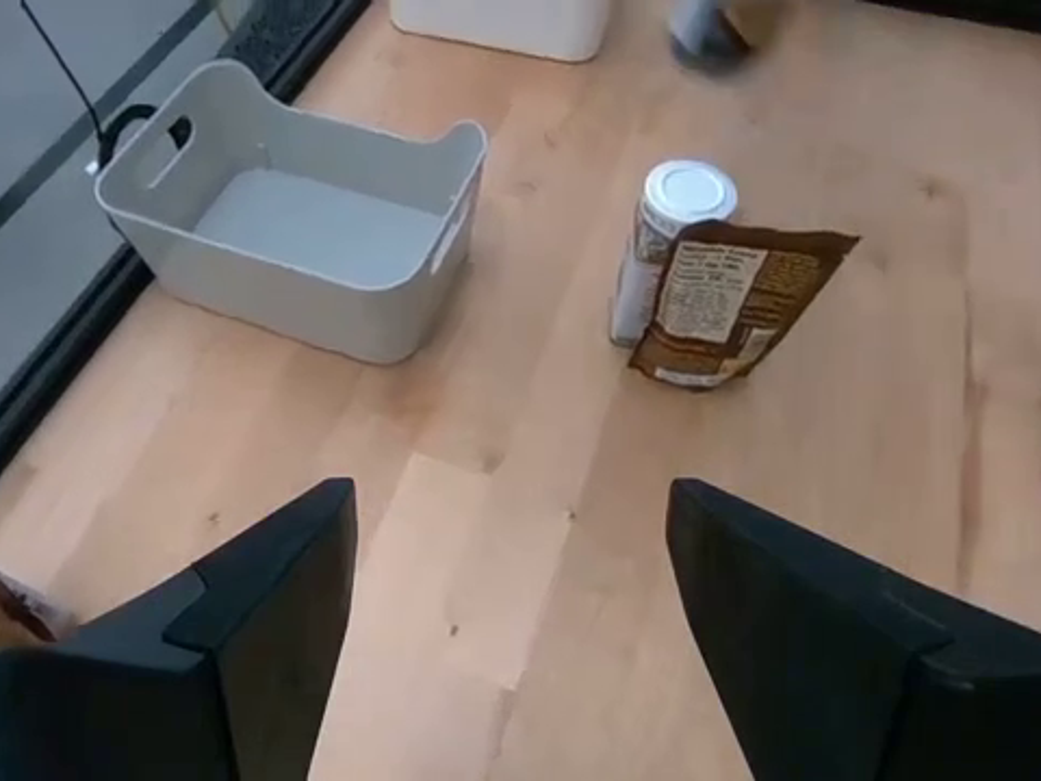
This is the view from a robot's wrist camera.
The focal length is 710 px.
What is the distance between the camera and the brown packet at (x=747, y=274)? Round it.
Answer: About 33 centimeters.
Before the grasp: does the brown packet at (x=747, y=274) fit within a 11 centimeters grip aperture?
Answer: Yes.
